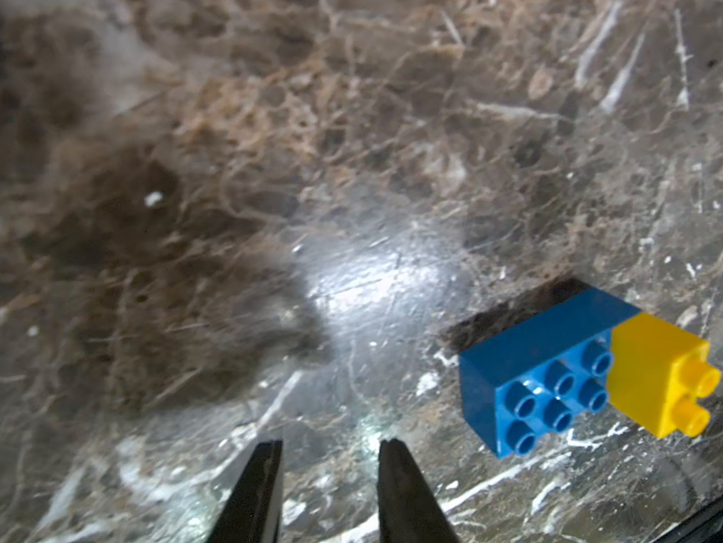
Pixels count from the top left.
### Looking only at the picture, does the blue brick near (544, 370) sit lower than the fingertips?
no

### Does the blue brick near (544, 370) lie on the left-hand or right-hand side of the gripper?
right

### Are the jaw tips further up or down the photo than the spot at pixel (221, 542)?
up

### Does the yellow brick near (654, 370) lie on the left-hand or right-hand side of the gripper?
right

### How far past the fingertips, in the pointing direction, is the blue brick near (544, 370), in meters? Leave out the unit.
0.030

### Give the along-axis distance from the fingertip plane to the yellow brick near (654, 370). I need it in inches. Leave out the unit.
1.0

